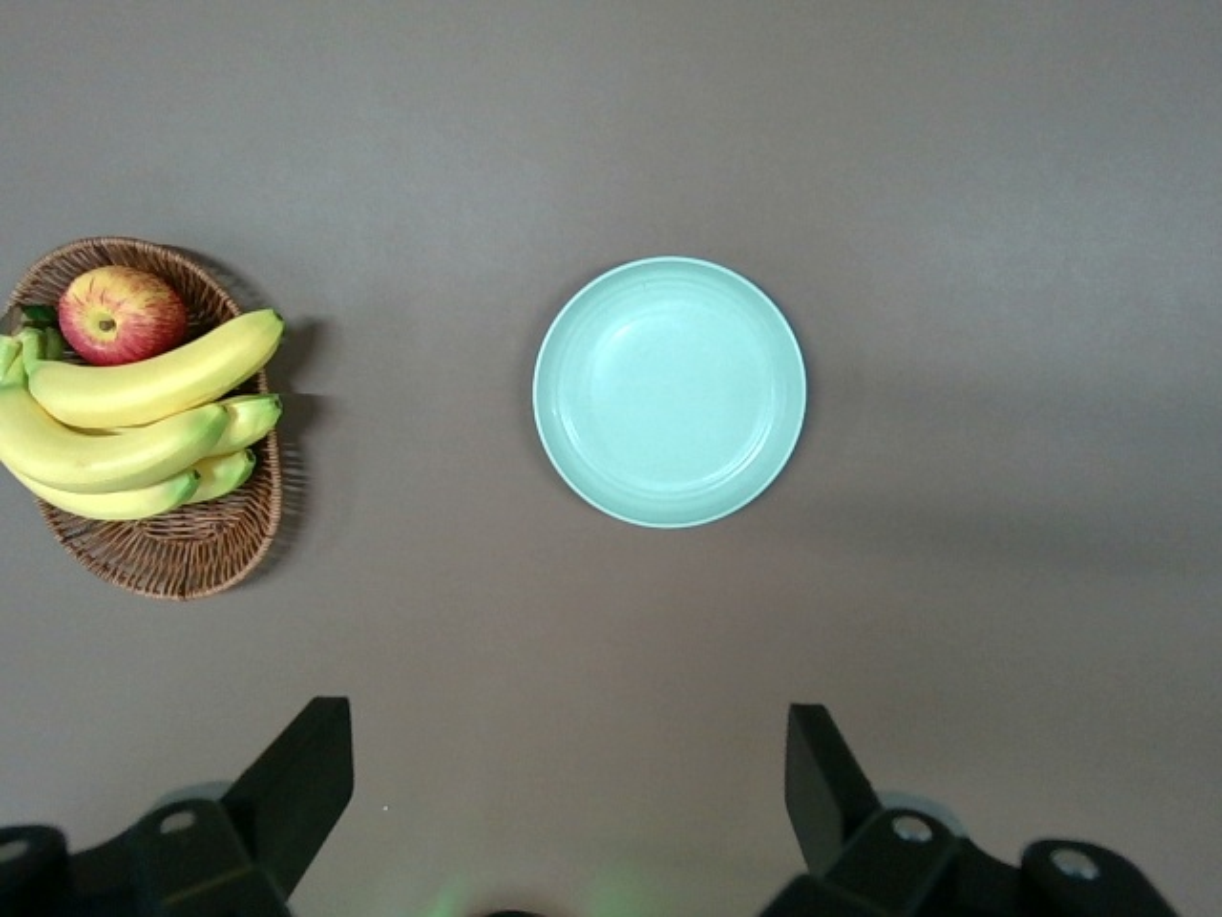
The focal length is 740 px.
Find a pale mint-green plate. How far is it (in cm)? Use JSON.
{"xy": [669, 371], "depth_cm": 55.8}
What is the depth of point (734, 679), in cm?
61.6
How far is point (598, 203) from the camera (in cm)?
53.6
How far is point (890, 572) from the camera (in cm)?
58.8
